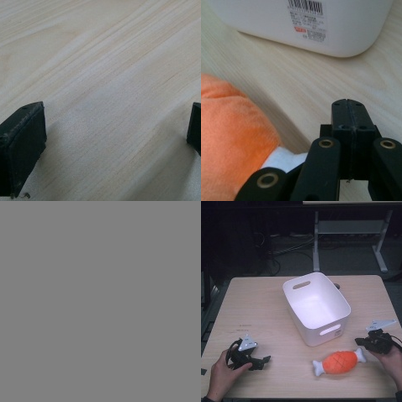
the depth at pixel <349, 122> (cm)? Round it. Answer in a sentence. The z-distance from the camera to pixel <349, 122> is 8 centimetres.
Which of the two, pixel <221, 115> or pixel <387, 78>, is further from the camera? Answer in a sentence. Depth comparison of pixel <221, 115> and pixel <387, 78>: the farther is pixel <387, 78>.
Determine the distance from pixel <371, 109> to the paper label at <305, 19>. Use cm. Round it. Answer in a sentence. The distance separating pixel <371, 109> and the paper label at <305, 19> is roughly 8 centimetres.
